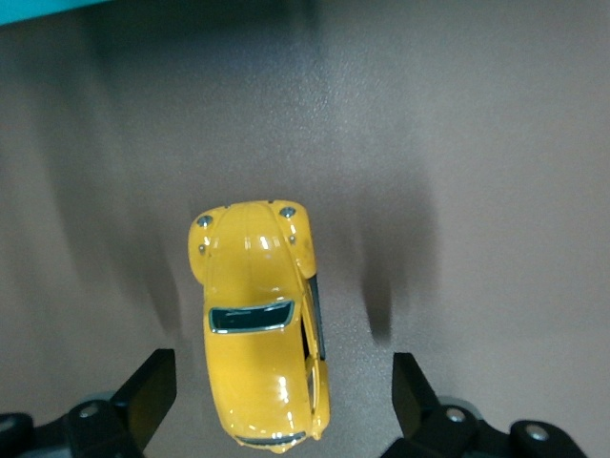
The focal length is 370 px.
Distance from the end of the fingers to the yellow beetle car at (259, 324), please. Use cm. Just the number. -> 5.2
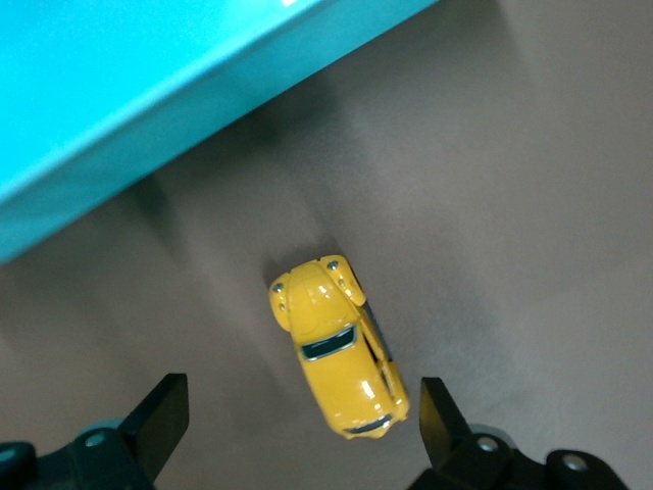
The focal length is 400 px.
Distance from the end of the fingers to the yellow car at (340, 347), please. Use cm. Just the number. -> 3.6
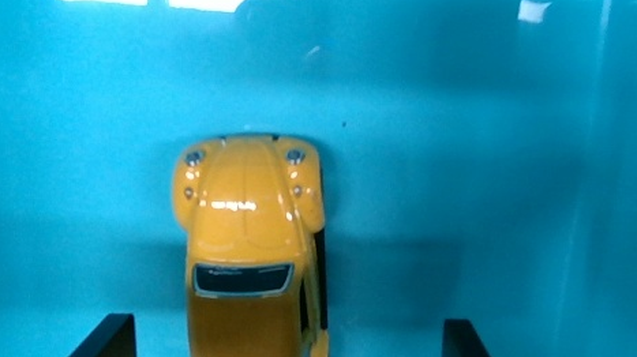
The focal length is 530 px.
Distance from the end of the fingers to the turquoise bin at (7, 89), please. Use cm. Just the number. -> 13.0
